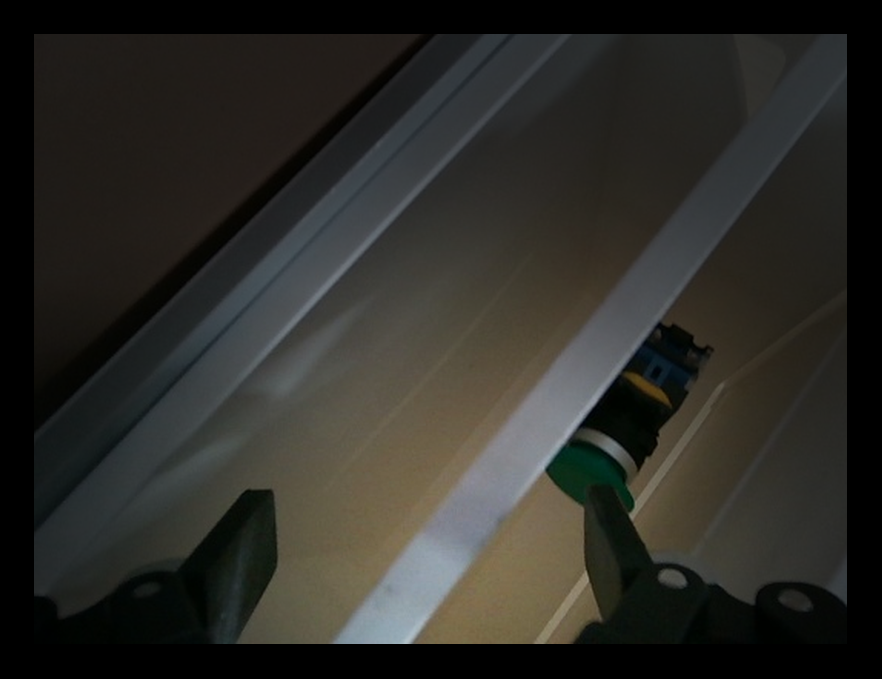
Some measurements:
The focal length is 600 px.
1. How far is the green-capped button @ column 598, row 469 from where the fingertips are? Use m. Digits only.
0.081
